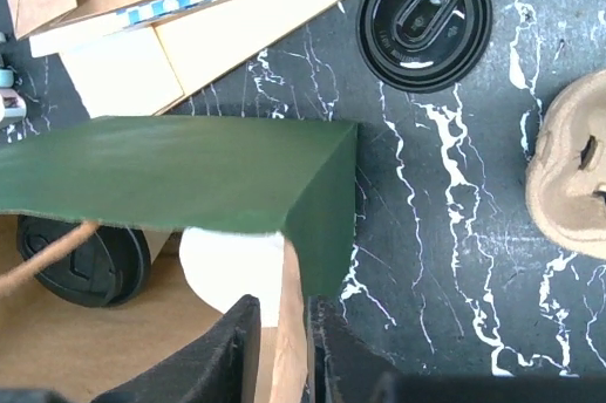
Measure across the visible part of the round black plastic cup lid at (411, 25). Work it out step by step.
Actual size ≈ 8.6 cm
Edges: (359, 25), (491, 25)
Apparent size = 491 - 359 = 132 px
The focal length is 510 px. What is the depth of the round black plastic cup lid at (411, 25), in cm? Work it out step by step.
Distance from the camera = focal length · actual size / apparent size = 510 · 8.6 / 132 = 33.2 cm
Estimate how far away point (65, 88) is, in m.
0.48
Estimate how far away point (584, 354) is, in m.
0.38
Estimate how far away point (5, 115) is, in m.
0.49
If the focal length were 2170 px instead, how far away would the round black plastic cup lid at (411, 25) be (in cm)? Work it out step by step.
Distance from the camera = focal length · actual size / apparent size = 2170 · 8.6 / 132 = 141.4 cm
